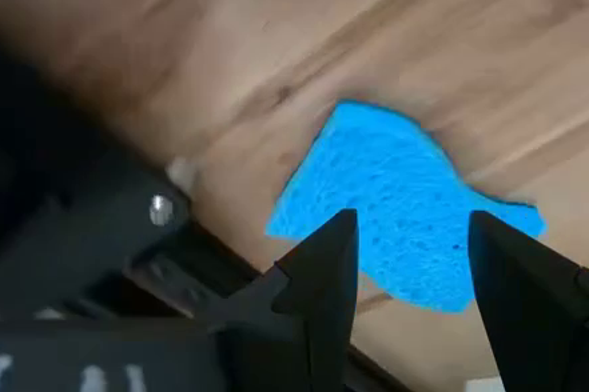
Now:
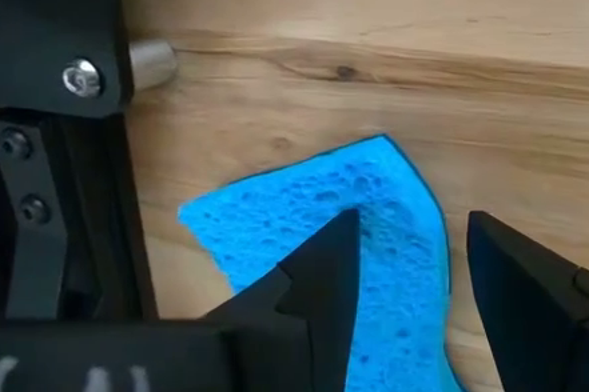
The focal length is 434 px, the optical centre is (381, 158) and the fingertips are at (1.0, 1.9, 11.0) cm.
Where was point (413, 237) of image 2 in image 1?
[400, 142]
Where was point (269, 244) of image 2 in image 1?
[329, 208]
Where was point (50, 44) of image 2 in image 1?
[130, 205]
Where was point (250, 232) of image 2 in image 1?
[313, 211]
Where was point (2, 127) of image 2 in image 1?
[140, 269]
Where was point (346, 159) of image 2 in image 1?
[330, 131]
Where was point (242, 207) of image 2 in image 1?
[297, 202]
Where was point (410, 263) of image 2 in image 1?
[409, 157]
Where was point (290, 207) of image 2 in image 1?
[322, 180]
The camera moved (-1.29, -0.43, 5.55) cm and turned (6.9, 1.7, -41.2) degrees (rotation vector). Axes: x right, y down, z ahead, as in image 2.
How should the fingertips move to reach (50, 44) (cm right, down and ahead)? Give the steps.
Match in image 1: (130, 205)
Lens distortion: small
Without the rotation = (130, 205) rotated by (-6.9, -1.7, 41.2) degrees = (129, 70)
Parallax in x = 129 - 50 = 79 px
Pixels from centre = 129 - 381 = -252 px
Depth = (focal length * move right - pixels from centre * move ahead) / parallax = (434 * (-1.29) - (-252) * 5.55) / 79 = (-559.86 - (-1398.6)) / 79 = 838.74 / 79 = 10.6 cm
Right of the camera = (x - centre x) * depth / focal length = (50 - 381) * 10.6 / 434 = -8.1 cm
Down from the camera = (y - centre y) * depth / focal length = (44 - 158) * 10.6 / 434 = -2.8 cm
From the fingertips = (right, down, depth) - fingertips = (-8.1, -2.8, 10.6) - (1.0, 1.9, 11.0) = (-9.1, -4.7, -0.4) cm
Between the fingers? no
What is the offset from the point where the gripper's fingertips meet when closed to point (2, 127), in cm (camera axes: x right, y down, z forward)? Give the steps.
Match in image 1: (140, 269)
Lens distortion: small
Without the rotation = (140, 269) rotated by (-6.9, -1.7, 41.2) degrees = (88, 124)
Parallax in x = 88 - 2 = 86 px
Pixels from centre = 88 - 381 = -293 px
Depth = (focal length * move right - pixels from centre * move ahead) / parallax = (434 * (-1.29) - (-293) * 5.55) / 86 = (-559.86 - (-1626.15)) / 86 = 1066.29 / 86 = 12.4 cm
Right of the camera: about -11.0 cm
Down from the camera: about -0.9 cm
From the fingertips = (right, down, depth) - fingertips = (-11.0, -0.9, 12.4) - (1.0, 1.9, 11.0) = (-12.0, -2.8, 1.4) cm
Between the fingers? no
